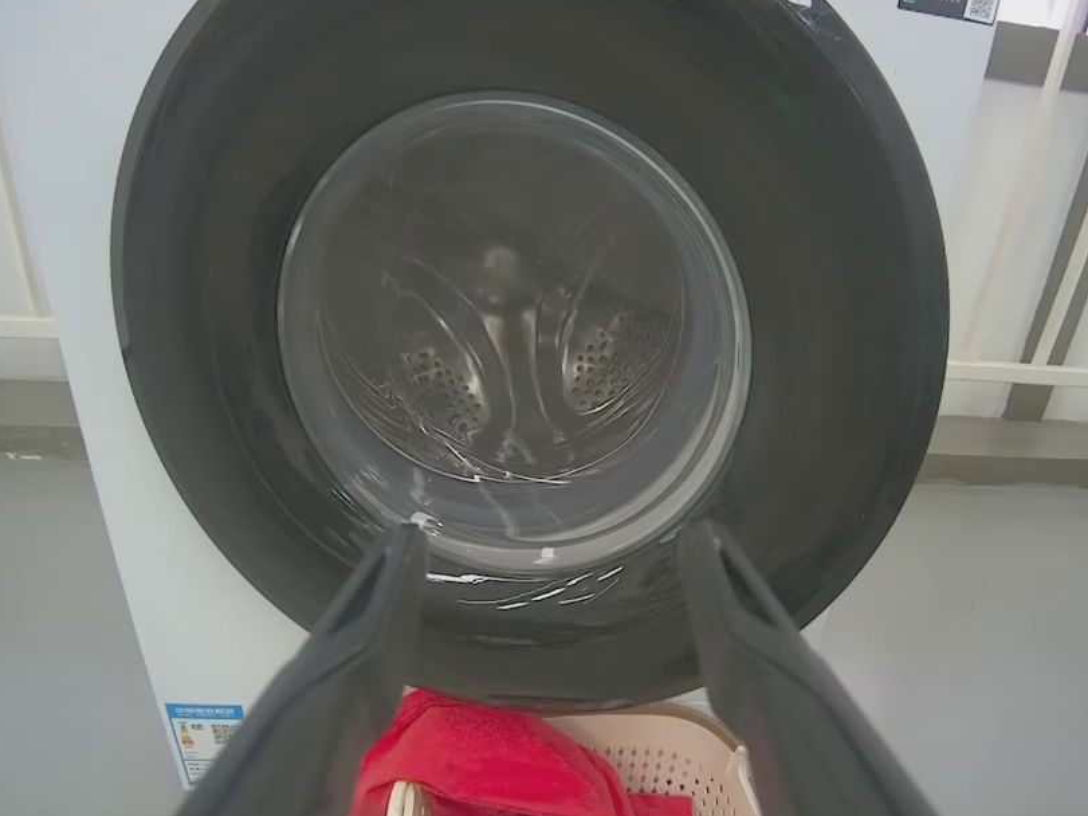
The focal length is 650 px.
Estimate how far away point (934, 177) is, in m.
0.425
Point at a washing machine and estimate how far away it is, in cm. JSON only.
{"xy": [483, 223], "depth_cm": 44.1}
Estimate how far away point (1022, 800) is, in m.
0.705
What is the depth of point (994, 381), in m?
1.641
